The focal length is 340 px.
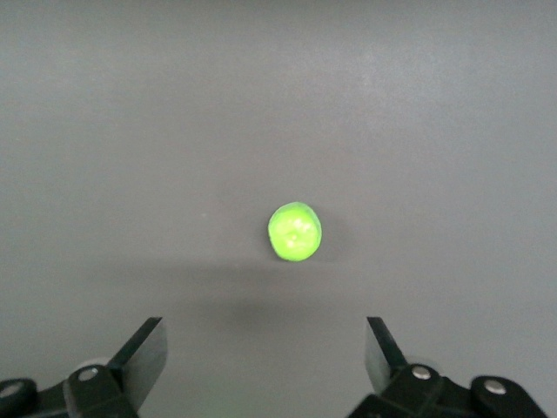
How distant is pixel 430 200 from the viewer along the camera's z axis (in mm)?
467

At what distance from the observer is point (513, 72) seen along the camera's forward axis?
43.9 centimetres

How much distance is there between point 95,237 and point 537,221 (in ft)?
2.08

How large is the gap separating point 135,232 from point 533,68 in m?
0.59

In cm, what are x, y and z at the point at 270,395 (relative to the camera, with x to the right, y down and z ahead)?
(-1.6, 28.7, 51.9)

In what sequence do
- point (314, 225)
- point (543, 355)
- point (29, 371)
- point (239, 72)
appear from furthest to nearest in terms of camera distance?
1. point (29, 371)
2. point (543, 355)
3. point (239, 72)
4. point (314, 225)

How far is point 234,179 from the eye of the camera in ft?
1.57

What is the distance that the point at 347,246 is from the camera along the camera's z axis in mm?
482

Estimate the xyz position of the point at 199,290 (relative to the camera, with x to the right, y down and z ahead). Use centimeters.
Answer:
(-12.1, 11.9, 50.2)

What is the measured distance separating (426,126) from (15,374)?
733mm

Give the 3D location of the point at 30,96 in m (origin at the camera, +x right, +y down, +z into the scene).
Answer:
(-0.357, -0.163, 0.477)

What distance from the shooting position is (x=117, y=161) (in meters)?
0.48

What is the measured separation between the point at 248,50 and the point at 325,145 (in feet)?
0.54

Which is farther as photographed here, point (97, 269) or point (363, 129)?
point (97, 269)

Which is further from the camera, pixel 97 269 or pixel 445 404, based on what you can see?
pixel 97 269

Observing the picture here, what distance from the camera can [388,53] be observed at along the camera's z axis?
1.458ft

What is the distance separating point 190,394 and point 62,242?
1.006 feet

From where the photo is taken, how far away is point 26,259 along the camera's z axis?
0.51 metres

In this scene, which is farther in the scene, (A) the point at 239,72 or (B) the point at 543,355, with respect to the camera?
(B) the point at 543,355

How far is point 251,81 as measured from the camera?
458 millimetres

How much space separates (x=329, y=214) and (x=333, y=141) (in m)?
0.10

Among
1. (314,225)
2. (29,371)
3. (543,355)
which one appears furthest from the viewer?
(29,371)

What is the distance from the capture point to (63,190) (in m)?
0.49
